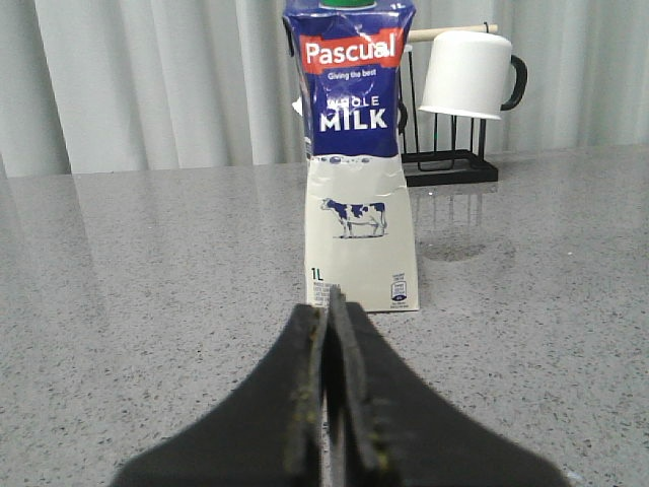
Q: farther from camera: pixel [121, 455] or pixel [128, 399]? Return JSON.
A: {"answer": "pixel [128, 399]"}
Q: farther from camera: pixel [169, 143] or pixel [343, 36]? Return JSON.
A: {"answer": "pixel [169, 143]"}
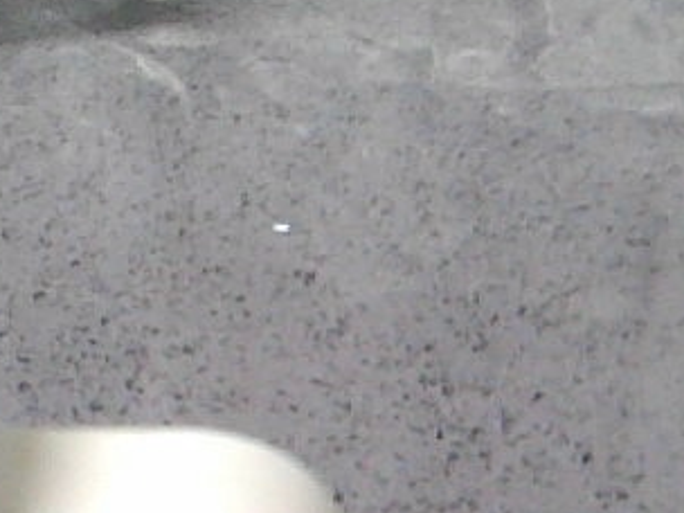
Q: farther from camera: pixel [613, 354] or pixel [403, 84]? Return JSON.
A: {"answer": "pixel [403, 84]"}
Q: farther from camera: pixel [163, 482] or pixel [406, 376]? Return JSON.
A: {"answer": "pixel [406, 376]"}
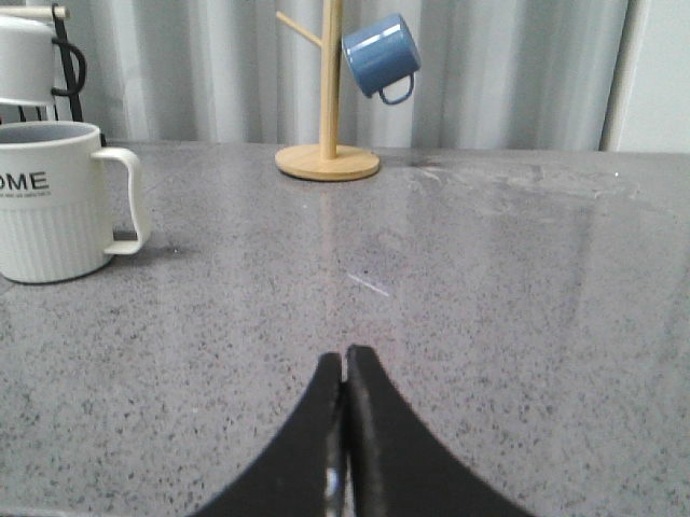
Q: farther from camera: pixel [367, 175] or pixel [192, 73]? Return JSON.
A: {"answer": "pixel [192, 73]"}
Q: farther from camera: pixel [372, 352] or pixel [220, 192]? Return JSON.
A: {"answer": "pixel [220, 192]"}
